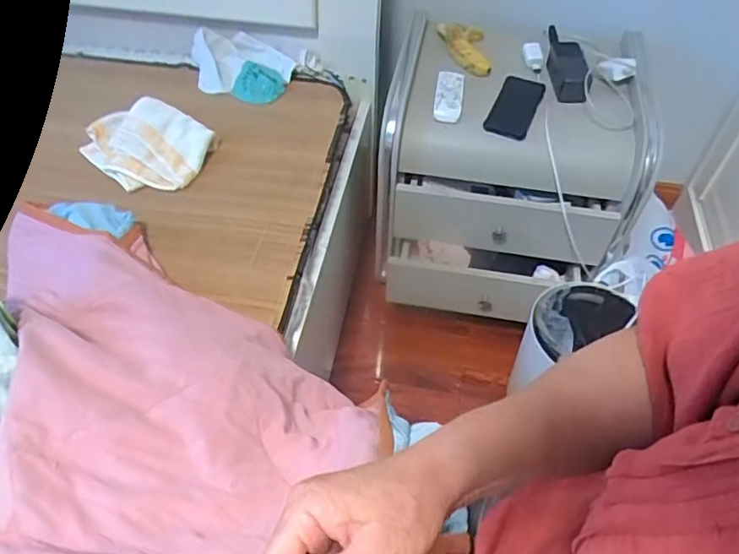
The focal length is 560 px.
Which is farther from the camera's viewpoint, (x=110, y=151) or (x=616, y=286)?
(x=616, y=286)

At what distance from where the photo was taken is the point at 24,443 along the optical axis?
520mm

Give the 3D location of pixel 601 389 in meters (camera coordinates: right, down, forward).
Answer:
(0.152, 0.074, 0.370)

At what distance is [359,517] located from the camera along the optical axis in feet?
0.935

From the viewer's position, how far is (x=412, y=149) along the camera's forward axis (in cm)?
110.9

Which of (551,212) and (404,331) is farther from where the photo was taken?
(404,331)

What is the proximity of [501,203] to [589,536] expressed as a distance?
2.719ft

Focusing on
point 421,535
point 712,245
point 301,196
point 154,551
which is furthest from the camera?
point 712,245

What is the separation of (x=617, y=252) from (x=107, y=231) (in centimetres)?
96.6

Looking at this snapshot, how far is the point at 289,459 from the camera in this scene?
22.01 inches

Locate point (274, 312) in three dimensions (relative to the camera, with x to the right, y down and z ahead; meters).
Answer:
(-0.135, 0.051, 0.807)

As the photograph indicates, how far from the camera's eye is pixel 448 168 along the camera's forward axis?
1.120 m

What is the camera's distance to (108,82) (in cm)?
112.9

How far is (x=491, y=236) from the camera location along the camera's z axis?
1.095 m

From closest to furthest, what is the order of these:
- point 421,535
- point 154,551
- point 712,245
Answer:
point 421,535 → point 154,551 → point 712,245

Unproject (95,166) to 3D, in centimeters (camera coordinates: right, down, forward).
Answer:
(-49.3, -19.9, 101.8)

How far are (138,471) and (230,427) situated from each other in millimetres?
90

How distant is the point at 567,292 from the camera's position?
3.383 feet

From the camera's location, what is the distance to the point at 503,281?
107.2 cm

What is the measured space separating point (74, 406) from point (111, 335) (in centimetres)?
11.1

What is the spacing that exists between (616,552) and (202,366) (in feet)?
1.504

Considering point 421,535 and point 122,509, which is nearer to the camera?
point 421,535

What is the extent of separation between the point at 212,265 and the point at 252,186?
19.3 centimetres
